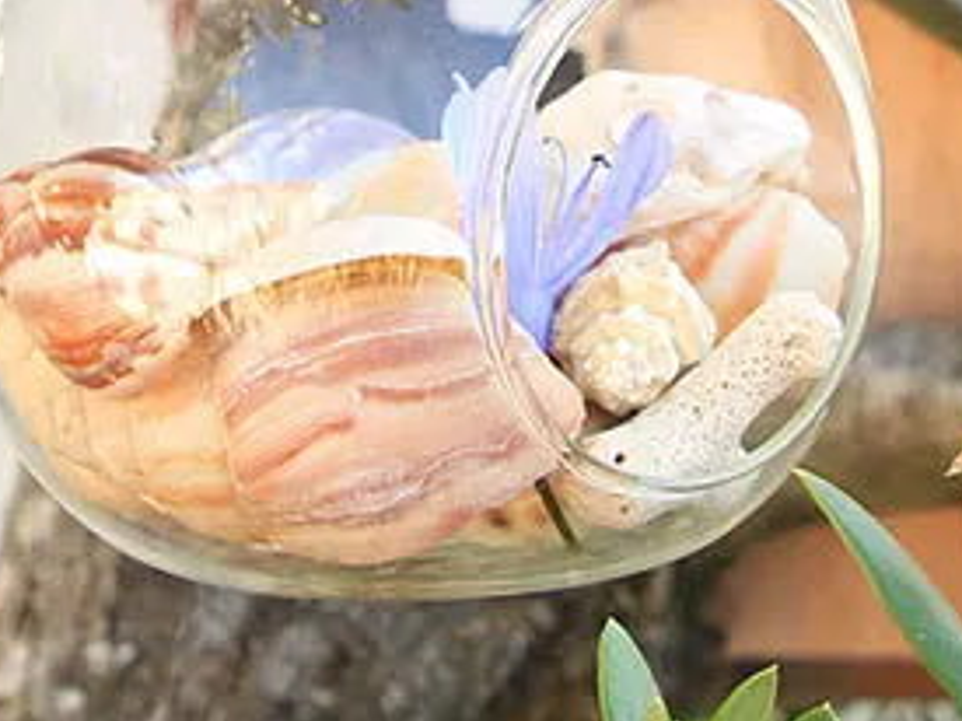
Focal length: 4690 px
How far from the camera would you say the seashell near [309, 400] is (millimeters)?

It's about 673 mm away.

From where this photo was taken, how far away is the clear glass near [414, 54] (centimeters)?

About 69.4 cm.

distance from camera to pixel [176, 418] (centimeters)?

Pixel [176, 418] sits about 68.3 cm away.

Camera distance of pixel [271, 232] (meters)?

Approximately 0.683 m.

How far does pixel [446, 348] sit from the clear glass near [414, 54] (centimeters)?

~4.6 cm

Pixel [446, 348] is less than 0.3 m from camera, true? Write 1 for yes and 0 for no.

0

